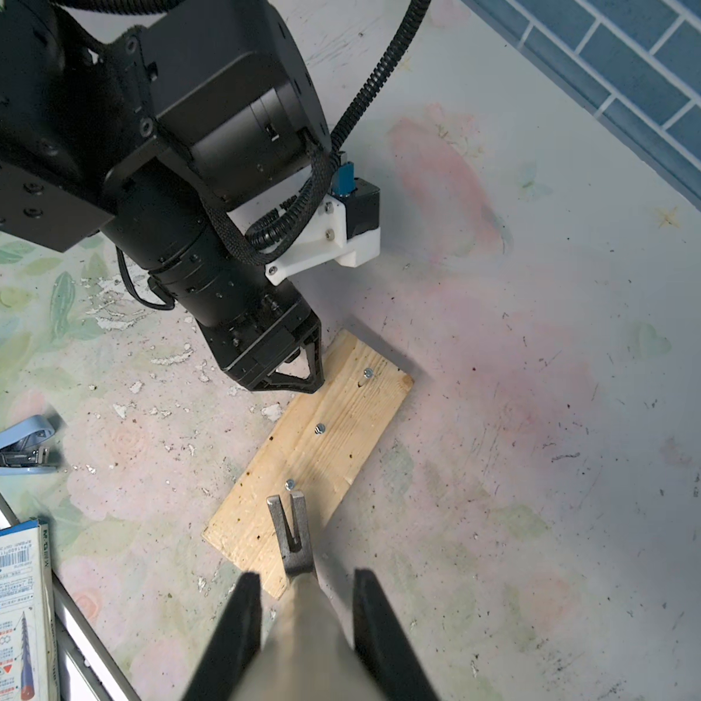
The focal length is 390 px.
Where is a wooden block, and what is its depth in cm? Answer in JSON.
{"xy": [352, 405], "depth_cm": 34.0}
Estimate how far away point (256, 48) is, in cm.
13.8
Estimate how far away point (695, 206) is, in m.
0.447
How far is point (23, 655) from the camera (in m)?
0.316
